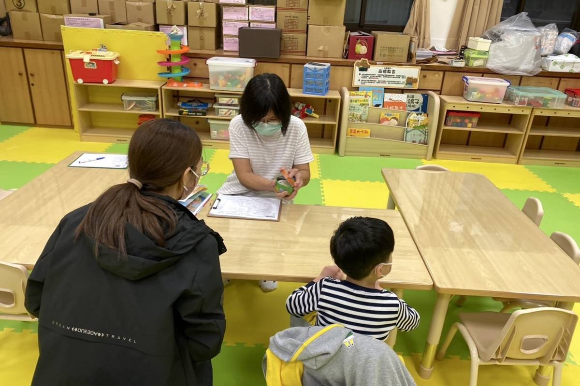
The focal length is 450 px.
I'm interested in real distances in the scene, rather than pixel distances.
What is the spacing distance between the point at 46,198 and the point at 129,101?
3.01m

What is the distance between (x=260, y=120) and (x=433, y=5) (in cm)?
391

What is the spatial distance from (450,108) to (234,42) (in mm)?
2489

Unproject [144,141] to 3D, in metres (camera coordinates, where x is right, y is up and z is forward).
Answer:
(-0.41, 0.15, 1.27)

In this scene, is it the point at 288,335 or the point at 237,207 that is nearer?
the point at 288,335

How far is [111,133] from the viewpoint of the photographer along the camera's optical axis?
512cm

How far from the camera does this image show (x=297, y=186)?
2387mm

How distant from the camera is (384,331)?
1641 mm

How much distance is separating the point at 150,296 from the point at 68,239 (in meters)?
0.27

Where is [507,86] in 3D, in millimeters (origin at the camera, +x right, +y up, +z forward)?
(2396, 1173, 4922)

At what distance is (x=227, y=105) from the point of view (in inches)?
193

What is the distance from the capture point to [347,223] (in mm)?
1662

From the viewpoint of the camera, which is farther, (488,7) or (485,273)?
(488,7)

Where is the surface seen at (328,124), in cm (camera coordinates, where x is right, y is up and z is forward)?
(45, 80, 519)

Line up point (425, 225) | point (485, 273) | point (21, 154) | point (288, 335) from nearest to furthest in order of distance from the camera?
point (288, 335) → point (485, 273) → point (425, 225) → point (21, 154)

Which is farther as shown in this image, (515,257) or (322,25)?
(322,25)

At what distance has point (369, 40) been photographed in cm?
492

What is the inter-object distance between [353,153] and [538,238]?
9.91ft

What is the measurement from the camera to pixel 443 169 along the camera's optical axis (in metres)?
3.06

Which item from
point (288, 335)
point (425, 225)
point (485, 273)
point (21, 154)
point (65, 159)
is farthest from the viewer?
point (21, 154)

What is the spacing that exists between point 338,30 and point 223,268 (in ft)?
12.5

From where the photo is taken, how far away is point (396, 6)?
5.50 m

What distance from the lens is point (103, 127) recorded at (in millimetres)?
5336
